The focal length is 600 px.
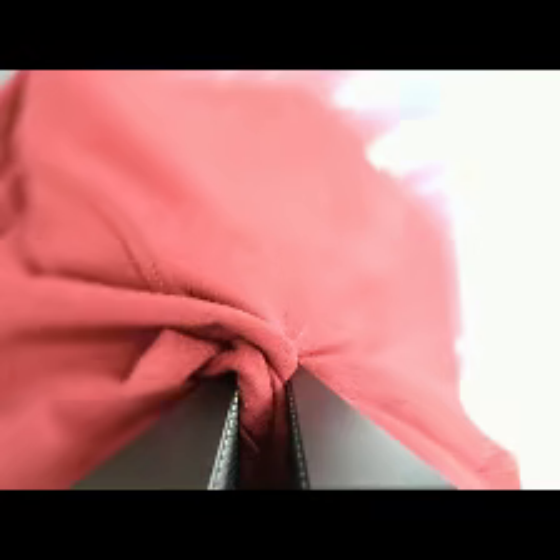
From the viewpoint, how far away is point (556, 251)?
1.016ft
